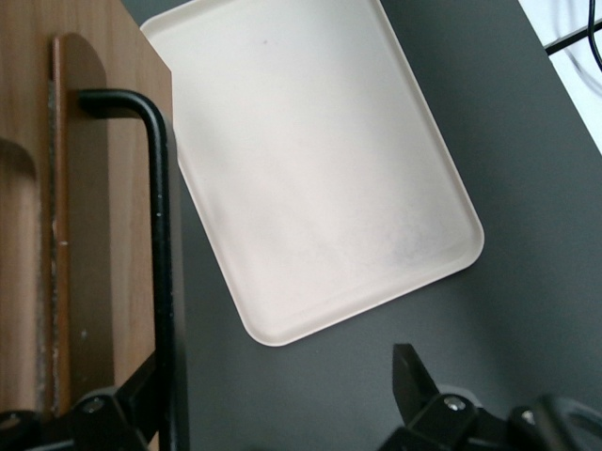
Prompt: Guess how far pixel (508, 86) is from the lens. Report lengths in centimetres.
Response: 38.4 centimetres

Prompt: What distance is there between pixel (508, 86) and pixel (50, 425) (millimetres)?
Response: 453 millimetres

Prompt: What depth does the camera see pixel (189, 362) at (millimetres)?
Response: 381 millimetres

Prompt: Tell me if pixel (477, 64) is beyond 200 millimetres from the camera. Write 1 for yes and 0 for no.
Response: 1

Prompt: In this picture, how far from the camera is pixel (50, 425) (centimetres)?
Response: 9.6 centimetres

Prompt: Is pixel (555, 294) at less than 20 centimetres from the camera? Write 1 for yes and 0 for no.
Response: 0

